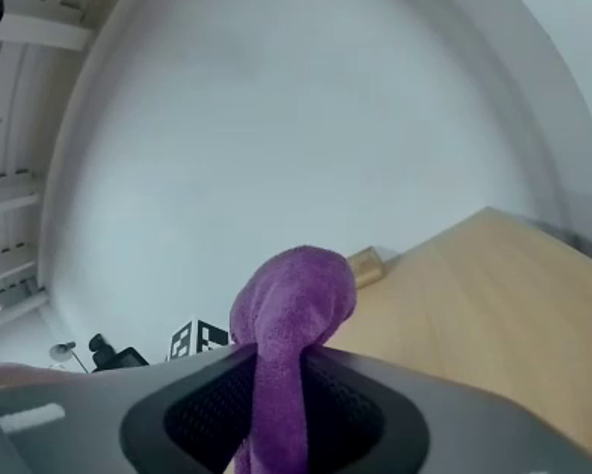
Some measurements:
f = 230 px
- What distance is the point at (263, 308) from the camera at?
- The camera is 10.6 centimeters from the point at (263, 308).
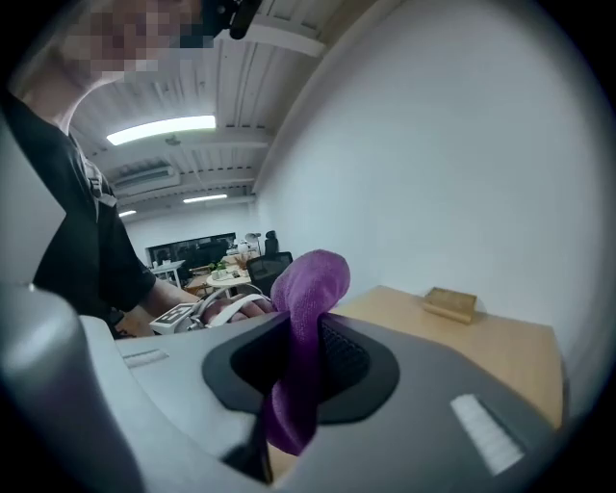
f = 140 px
- What distance is the point at (230, 214) from the camera at?
- The camera is 409.2 centimeters from the point at (230, 214).
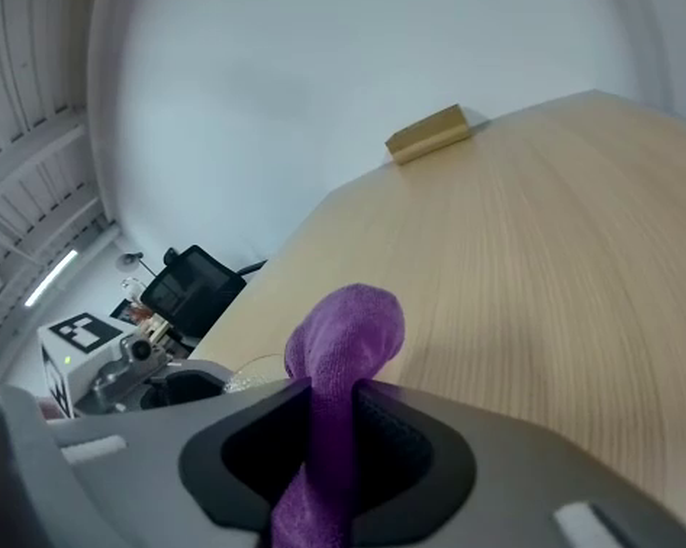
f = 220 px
- What distance is the point at (414, 216) from the camera at?
- The camera is 34.3 centimeters from the point at (414, 216).
